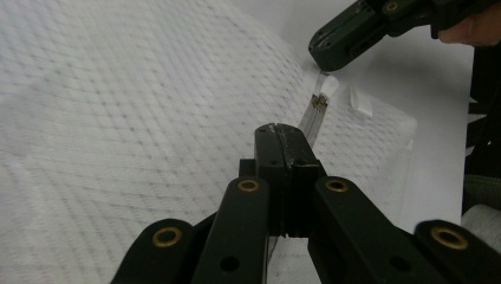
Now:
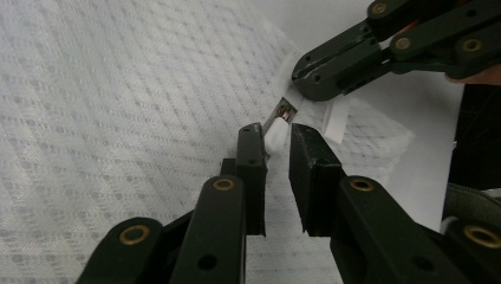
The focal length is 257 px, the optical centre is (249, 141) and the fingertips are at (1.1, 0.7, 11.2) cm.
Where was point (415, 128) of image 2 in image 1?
[428, 108]
